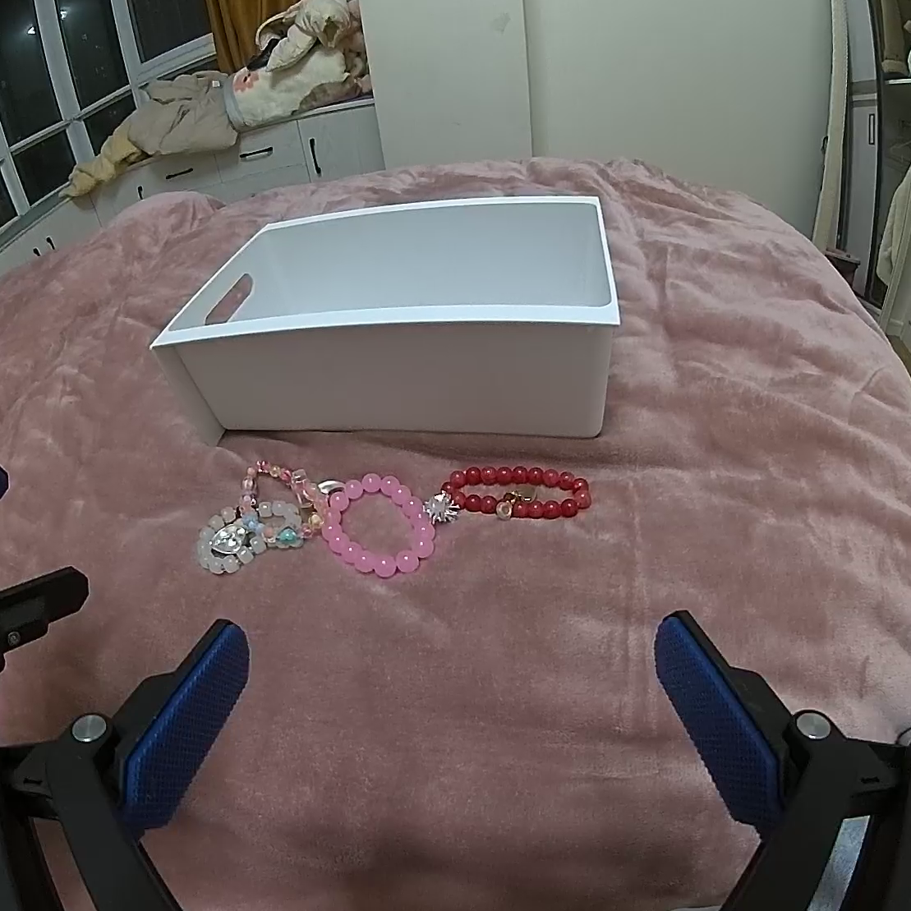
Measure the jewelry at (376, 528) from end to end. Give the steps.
Actual span: about 5.6 cm
Endpoints: (344, 561), (411, 494)
Span in pixels = sqrt((411 - 344)^2 + (561 - 494)^2) = 95 px
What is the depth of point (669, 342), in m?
0.353
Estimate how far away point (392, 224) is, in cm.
37.0
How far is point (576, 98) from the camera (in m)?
0.965
